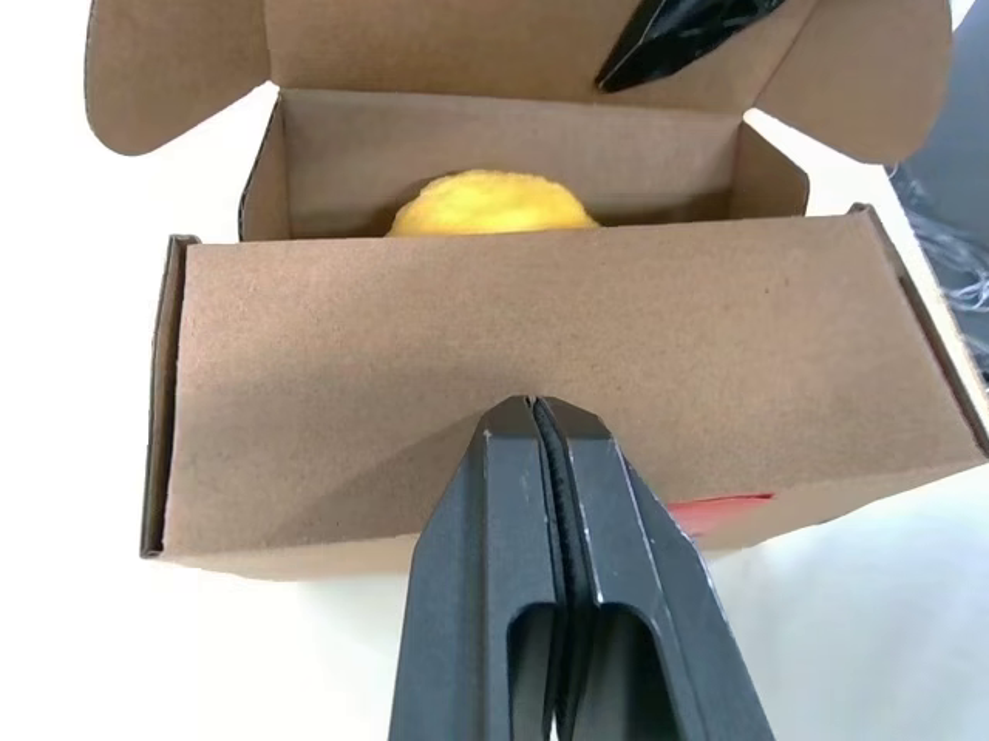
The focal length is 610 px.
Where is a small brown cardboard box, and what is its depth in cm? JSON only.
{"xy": [753, 343], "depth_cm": 11.5}
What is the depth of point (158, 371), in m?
0.104
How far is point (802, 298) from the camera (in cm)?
12.1
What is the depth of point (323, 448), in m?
0.099
